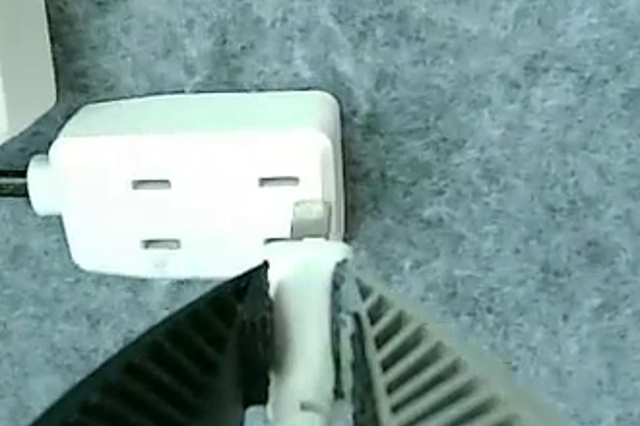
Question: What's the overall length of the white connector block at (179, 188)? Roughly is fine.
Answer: 0.06 metres

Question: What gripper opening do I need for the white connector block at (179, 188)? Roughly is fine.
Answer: 0.03 metres

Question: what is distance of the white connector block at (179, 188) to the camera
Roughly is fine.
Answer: 0.15 metres

